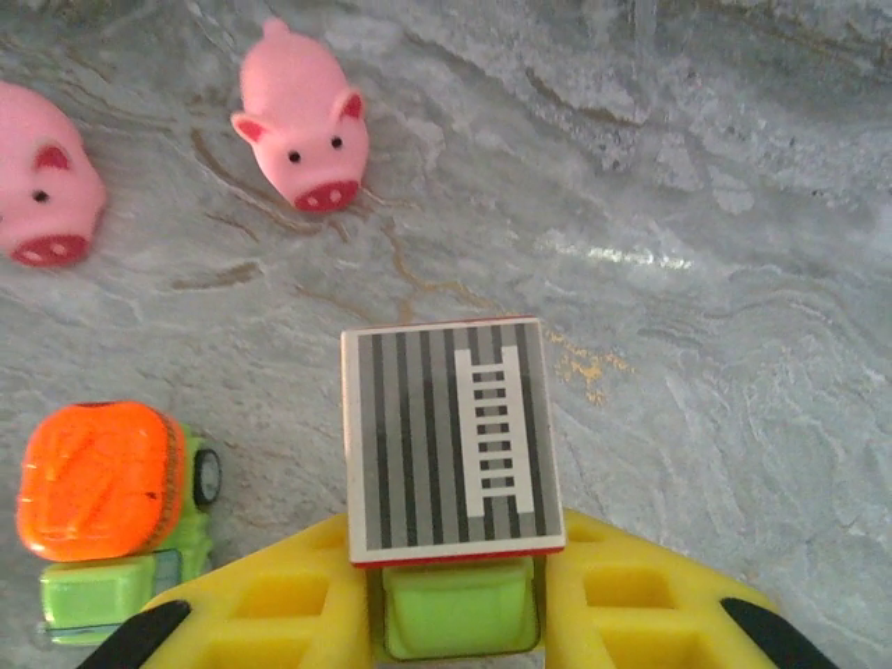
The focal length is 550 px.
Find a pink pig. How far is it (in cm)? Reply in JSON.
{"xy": [301, 121], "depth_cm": 13.4}
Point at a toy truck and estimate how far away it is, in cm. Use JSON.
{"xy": [119, 480], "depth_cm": 10.0}
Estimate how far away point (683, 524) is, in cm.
13.1
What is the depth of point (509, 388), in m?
0.07
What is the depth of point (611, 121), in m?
0.17
